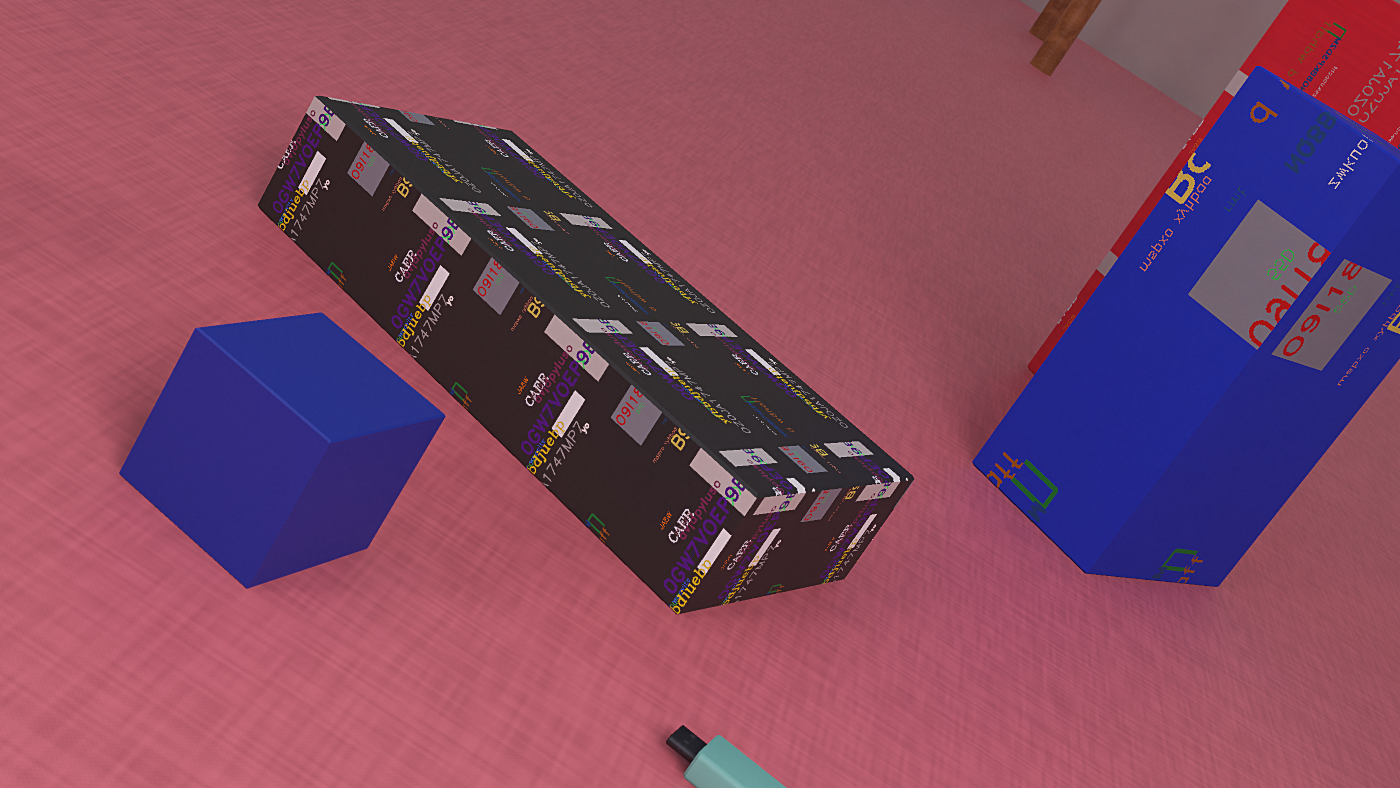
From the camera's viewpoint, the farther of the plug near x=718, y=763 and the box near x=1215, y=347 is the box.
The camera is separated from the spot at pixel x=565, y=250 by 49.6 centimetres.
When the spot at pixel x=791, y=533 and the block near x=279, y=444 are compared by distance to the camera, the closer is the block near x=279, y=444.
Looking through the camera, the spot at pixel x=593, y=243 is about 51.5 centimetres away.
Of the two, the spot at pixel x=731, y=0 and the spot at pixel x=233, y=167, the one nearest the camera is the spot at pixel x=233, y=167.
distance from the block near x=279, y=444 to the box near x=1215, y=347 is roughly 36.7 centimetres
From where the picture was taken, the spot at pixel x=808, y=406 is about 49.7 centimetres away.
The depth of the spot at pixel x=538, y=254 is 48.2 centimetres.
